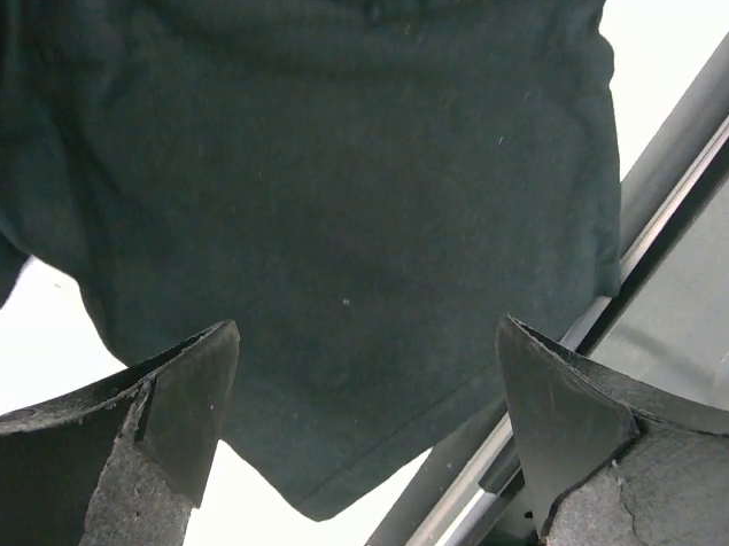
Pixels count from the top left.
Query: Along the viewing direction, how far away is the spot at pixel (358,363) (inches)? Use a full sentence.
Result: The spot at pixel (358,363) is at a depth of 7.7 in.
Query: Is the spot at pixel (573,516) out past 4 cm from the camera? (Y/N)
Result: Y.
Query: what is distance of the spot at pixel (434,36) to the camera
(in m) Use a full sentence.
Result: The range from the camera to the spot at pixel (434,36) is 0.150 m.
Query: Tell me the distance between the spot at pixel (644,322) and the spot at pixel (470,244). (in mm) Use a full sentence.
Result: As the crow flies, the spot at pixel (644,322) to the spot at pixel (470,244) is 94 mm.
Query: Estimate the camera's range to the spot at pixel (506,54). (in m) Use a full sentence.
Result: Seen from the camera, the spot at pixel (506,54) lies at a depth of 0.155 m.
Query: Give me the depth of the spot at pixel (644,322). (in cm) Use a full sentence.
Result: In camera coordinates, the spot at pixel (644,322) has a depth of 20.2 cm.
